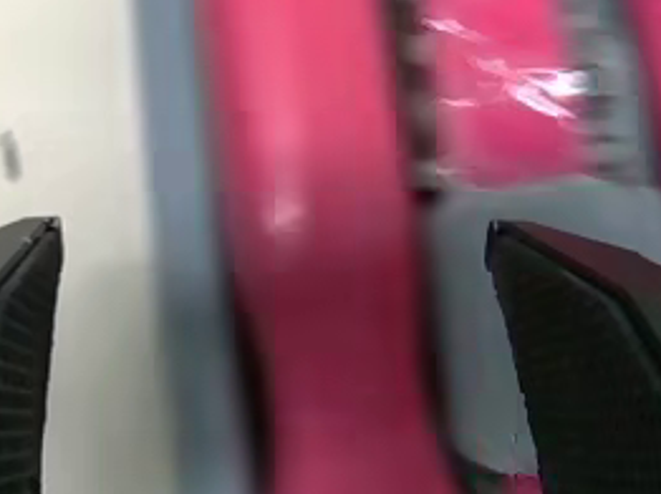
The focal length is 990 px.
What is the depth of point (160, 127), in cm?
12.6
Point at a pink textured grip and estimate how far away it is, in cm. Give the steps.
Location: (321, 220)
Edges: (220, 160), (402, 134)
Apparent span = sqrt((402 - 220)^2 + (160 - 134)^2) = 184 px
True span: about 2.2 cm
Depth = focal length * true span / apparent span = 990 * 2.2 / 184 = 11.8 cm
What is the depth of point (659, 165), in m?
0.11
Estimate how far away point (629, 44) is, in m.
0.12
